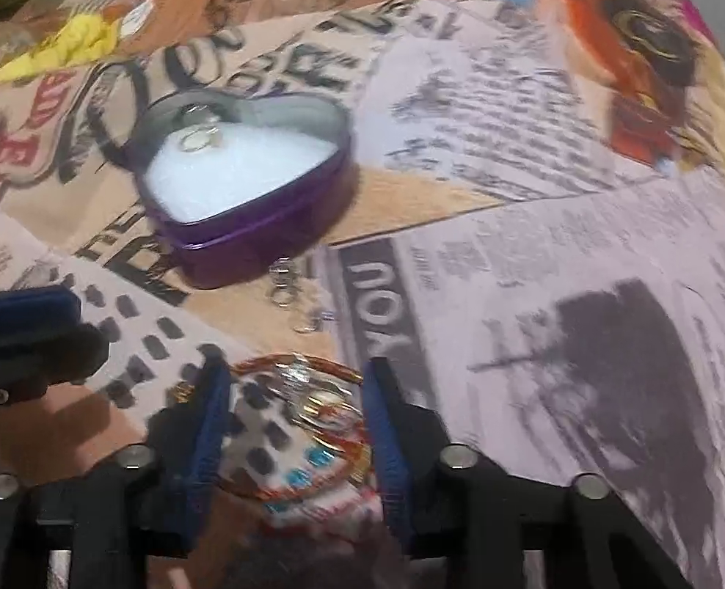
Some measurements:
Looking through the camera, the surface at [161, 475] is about 7 centimetres away.
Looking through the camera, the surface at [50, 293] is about 12 centimetres away.
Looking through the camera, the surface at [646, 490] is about 12 centimetres away.
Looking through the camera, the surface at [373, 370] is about 12 centimetres away.
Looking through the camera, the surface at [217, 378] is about 10 centimetres away.
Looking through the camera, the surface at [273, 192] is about 16 centimetres away.
